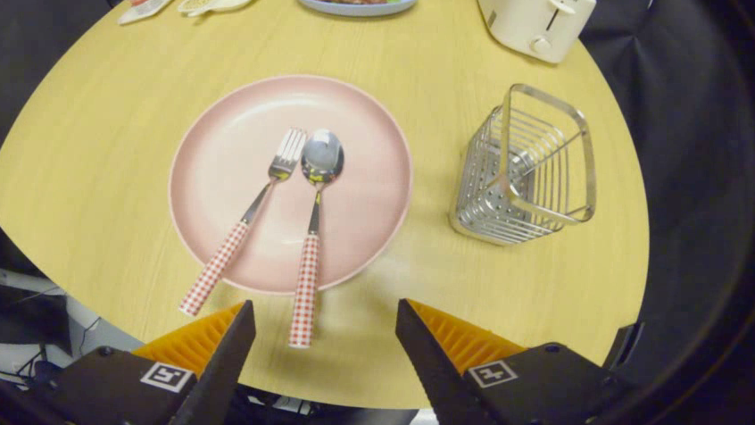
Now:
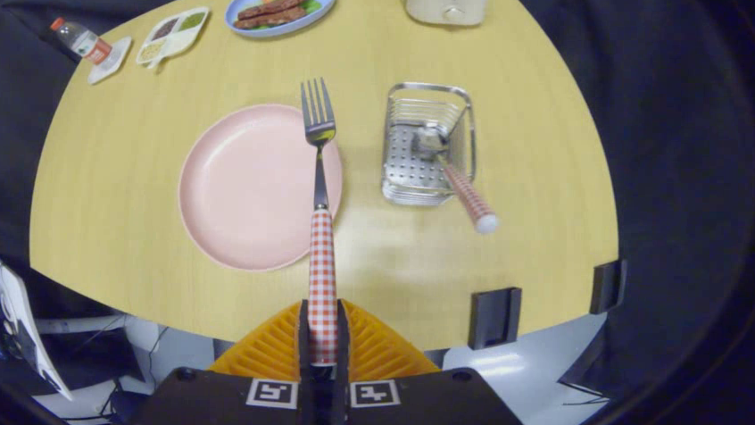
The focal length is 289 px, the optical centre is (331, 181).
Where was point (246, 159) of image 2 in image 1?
[276, 134]
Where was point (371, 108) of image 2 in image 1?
[442, 114]
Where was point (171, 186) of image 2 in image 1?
[166, 146]
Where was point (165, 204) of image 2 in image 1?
[150, 166]
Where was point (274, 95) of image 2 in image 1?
[325, 72]
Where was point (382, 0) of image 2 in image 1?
[462, 15]
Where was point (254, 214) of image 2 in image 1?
[266, 206]
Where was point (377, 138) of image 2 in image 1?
[444, 149]
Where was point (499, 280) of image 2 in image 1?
[536, 337]
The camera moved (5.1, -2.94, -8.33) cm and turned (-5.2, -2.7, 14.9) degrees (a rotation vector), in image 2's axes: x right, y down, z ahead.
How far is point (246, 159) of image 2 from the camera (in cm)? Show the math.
In image 1: (276, 134)
Lens distortion: too large to triangulate
Depth by eye ≈ 34.3 cm
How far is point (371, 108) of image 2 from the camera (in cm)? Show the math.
In image 1: (442, 114)
Lens distortion: too large to triangulate
Depth by eye ≈ 34.6 cm
